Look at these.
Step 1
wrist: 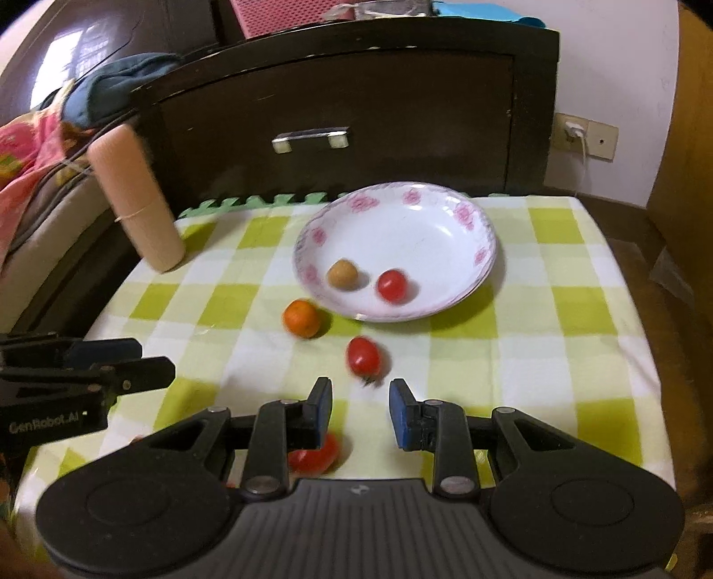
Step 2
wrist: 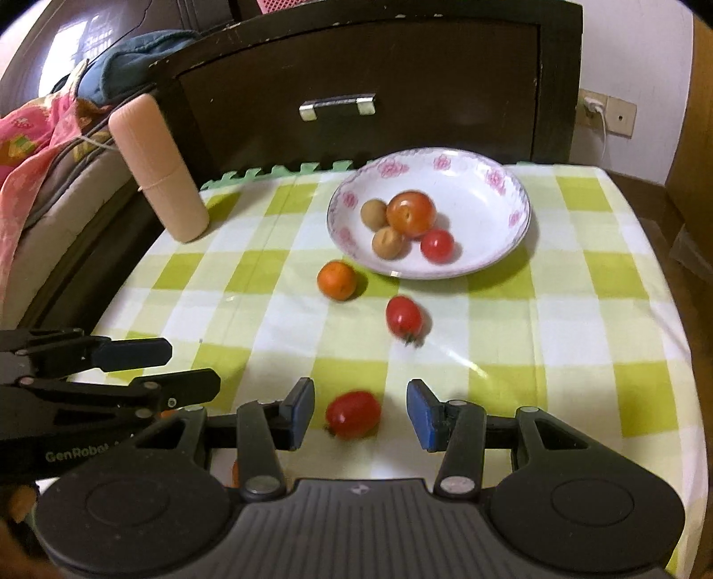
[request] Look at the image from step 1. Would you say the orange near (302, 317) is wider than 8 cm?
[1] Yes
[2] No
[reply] 2
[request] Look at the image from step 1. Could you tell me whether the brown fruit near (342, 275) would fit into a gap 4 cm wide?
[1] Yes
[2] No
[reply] 1
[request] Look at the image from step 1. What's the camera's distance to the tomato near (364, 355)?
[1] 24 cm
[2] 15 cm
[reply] 1
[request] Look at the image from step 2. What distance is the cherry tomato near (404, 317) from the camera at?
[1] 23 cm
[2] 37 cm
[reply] 1
